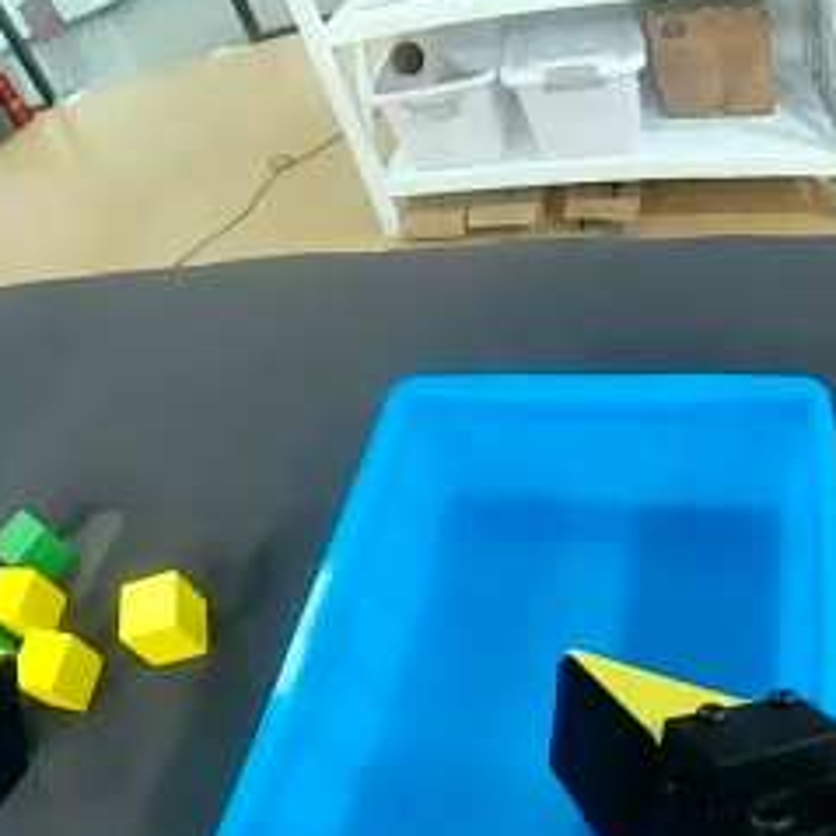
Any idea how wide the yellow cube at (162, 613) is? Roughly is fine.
40 mm.
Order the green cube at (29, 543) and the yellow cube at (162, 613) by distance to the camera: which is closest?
The yellow cube.
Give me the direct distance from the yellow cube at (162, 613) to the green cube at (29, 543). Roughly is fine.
116 mm.
